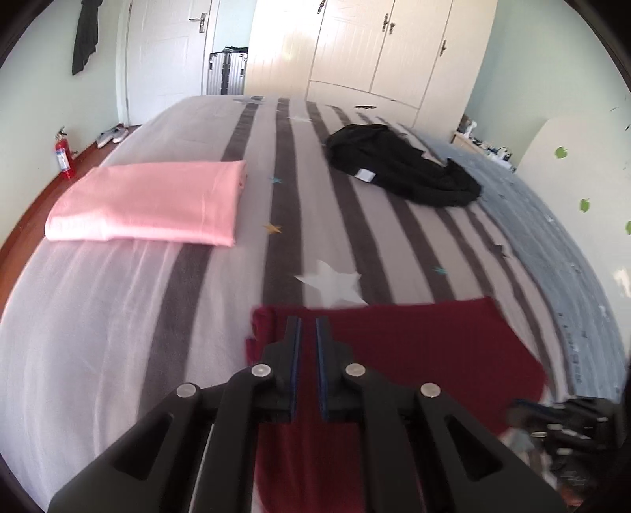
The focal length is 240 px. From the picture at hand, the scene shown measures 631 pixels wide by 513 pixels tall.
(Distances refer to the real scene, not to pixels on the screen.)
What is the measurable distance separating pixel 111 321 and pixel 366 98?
1.649 meters

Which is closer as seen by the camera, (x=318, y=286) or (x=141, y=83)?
(x=318, y=286)

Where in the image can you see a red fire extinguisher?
[63, 158]

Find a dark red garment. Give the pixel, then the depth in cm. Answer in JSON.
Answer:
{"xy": [426, 355], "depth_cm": 20.0}

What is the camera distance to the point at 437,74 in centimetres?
112.3

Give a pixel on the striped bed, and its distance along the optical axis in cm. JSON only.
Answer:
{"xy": [118, 324], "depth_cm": 17.3}

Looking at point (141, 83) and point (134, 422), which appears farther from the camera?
point (141, 83)

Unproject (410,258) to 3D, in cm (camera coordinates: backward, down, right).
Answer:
(-30.7, -0.1, 13.5)

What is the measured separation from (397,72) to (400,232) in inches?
57.35

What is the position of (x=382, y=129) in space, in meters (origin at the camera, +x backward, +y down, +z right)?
(-0.474, -0.290, 0.163)

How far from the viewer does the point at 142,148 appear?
39.2cm

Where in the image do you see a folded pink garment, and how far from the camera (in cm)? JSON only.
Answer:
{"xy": [150, 205], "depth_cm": 24.4}

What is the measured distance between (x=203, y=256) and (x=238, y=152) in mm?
268

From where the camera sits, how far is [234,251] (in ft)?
0.837

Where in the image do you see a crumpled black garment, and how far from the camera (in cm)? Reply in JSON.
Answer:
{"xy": [402, 174], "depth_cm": 41.9}

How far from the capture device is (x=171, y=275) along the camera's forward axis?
22.2 cm

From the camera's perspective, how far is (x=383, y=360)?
0.628 feet

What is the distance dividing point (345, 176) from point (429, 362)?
1.113 ft

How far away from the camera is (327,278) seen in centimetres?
25.5

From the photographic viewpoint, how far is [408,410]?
63 millimetres

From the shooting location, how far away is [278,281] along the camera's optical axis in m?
0.239

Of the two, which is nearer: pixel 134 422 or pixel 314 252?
pixel 134 422
